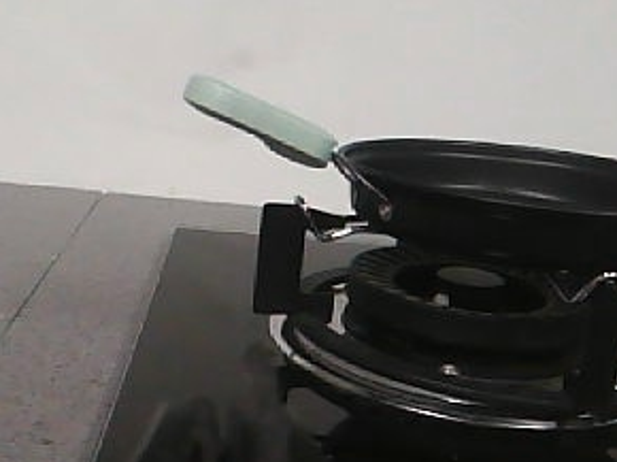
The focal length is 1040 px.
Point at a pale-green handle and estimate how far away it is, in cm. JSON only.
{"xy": [305, 143], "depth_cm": 40.5}
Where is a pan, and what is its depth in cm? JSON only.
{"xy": [479, 201], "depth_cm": 39.0}
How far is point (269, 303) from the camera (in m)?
0.462
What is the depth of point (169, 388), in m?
0.421
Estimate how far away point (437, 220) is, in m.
0.403
